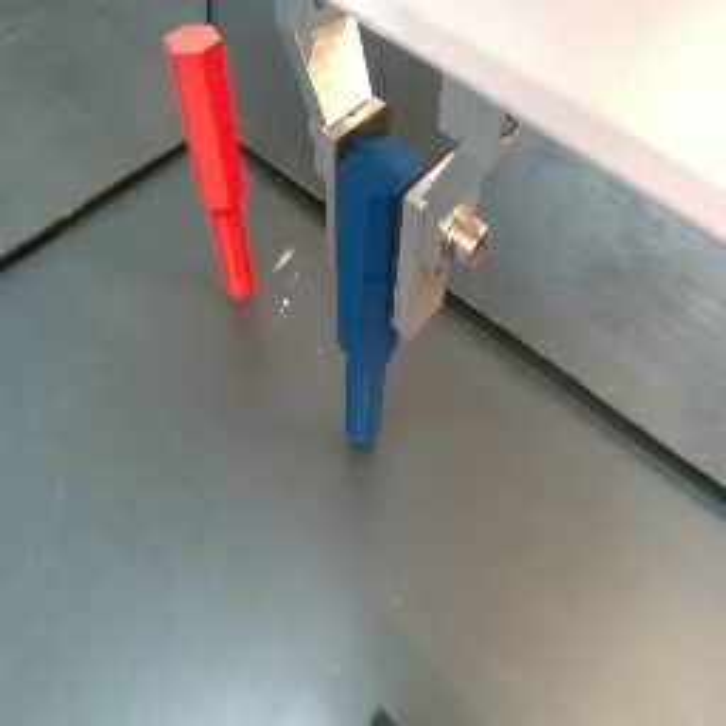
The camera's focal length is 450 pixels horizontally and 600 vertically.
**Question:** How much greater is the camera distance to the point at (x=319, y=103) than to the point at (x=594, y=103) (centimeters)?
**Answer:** 6.1 centimetres

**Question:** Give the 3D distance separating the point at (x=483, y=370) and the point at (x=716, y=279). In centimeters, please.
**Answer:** 10.0 centimetres

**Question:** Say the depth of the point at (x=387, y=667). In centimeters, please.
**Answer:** 15.7 centimetres

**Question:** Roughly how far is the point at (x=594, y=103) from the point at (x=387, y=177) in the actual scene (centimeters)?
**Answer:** 6.6 centimetres

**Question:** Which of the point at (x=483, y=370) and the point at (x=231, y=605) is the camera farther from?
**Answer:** the point at (x=483, y=370)

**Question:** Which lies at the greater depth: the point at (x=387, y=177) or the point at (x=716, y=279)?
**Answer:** the point at (x=716, y=279)

